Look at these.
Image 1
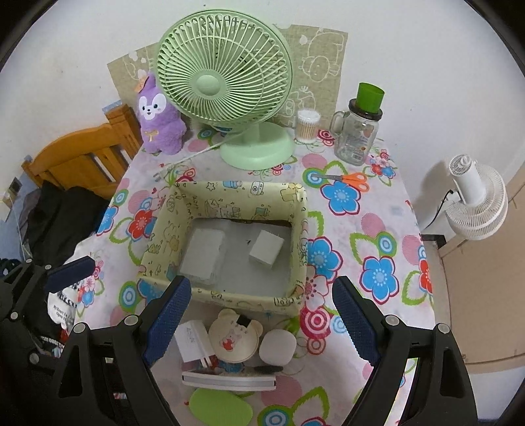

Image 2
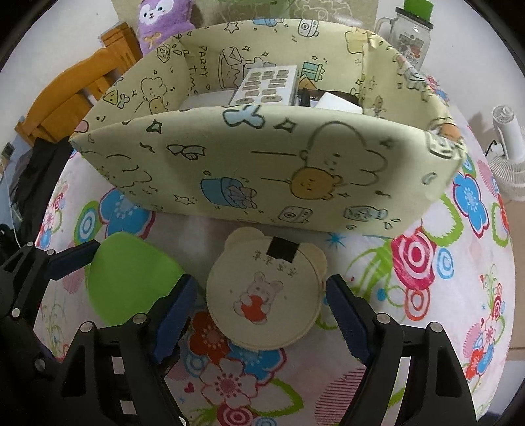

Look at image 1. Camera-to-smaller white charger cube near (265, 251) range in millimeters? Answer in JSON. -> {"result_mm": 289}
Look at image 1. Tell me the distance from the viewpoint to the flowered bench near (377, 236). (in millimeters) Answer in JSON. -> {"result_mm": 325}
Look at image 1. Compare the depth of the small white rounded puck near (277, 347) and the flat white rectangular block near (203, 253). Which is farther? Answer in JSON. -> {"result": "flat white rectangular block"}
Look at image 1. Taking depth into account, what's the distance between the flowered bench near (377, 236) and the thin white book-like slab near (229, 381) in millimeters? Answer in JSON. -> {"result_mm": 332}
